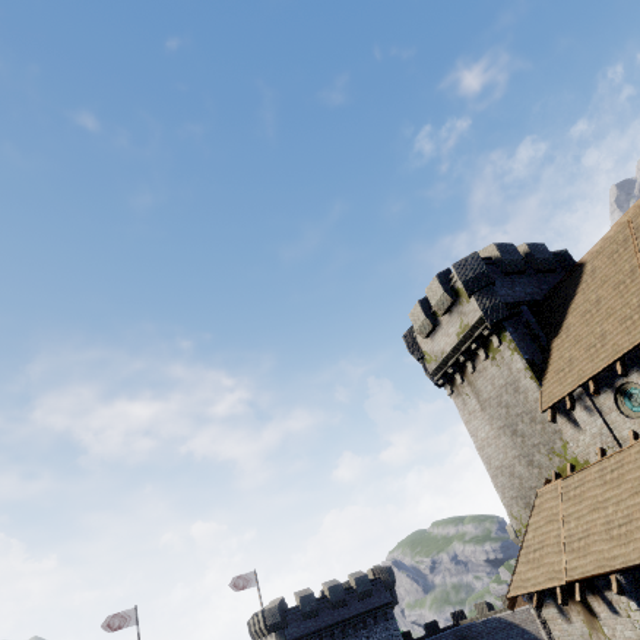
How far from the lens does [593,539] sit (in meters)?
14.5

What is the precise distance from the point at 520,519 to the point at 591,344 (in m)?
9.36

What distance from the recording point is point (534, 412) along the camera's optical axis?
20304 millimetres

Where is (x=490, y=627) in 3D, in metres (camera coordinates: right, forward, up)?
(14.88, 38.08, -26.87)

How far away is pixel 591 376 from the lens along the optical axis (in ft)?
55.6

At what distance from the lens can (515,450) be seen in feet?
70.5

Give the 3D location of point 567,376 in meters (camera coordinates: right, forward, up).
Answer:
(10.14, 18.47, -2.37)

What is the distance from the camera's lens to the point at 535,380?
20.2 meters

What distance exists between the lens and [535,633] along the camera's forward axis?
3568cm

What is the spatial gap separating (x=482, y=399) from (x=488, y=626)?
2780 centimetres

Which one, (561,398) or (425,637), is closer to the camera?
(561,398)

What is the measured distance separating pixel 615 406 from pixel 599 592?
6.42 meters

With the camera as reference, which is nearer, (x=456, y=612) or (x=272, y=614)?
(x=272, y=614)

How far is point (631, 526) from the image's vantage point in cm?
1333

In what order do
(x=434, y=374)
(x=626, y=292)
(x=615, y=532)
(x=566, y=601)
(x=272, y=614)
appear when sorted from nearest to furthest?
(x=615, y=532)
(x=566, y=601)
(x=626, y=292)
(x=434, y=374)
(x=272, y=614)

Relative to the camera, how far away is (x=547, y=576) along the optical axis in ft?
52.1

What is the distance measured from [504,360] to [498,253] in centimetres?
550

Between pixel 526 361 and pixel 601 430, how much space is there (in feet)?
14.7

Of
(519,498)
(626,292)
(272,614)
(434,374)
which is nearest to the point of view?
(626,292)

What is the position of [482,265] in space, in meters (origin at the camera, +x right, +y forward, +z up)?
(7.95, 22.52, 2.54)

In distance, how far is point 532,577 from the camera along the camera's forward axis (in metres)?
16.6

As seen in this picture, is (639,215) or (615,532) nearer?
(615,532)

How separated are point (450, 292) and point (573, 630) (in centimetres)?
1524
